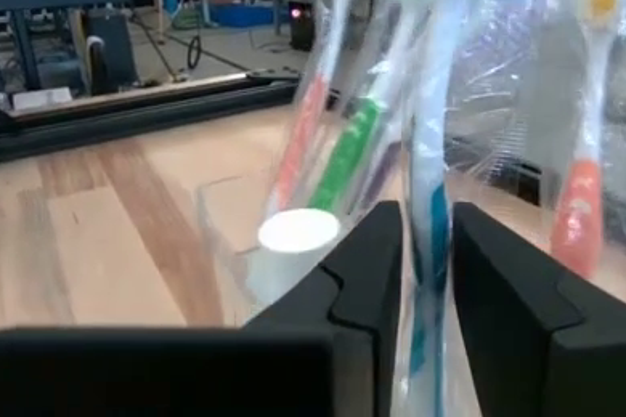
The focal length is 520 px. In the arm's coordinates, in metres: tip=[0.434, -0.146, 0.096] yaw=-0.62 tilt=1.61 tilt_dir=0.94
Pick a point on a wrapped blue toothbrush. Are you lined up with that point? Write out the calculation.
Wrapped blue toothbrush: pixel (427, 190)
Spot straight below the gripper: (426, 221)
Error right in the image ≈ -0.001 m
Error up in the image ≈ -0.009 m (measured in the arm's xy plane; from this camera angle, the point appears above the landing spot)
Image right, in the arm's axes = (cos(yaw), sin(yaw)) = (cos(-0.62), sin(-0.62)) = (0.814, -0.581)
Image up, in the arm's axes = (-sin(yaw), cos(yaw)) = (0.581, 0.814)
Move = error right * image right + error up * image up = -0.001 * (0.814, -0.581) + (-0.009) * (0.581, 0.814) = (-0.006, -0.007) m
Target = tip + move = (0.434, -0.146) + (-0.006, -0.007) = (0.428, -0.153) m
Length of the move = sqrt((-0.006)^2 + (-0.007)^2) = 0.009 m
Lined up (within 0.02 m)? 0.009 < 0.02, so yes
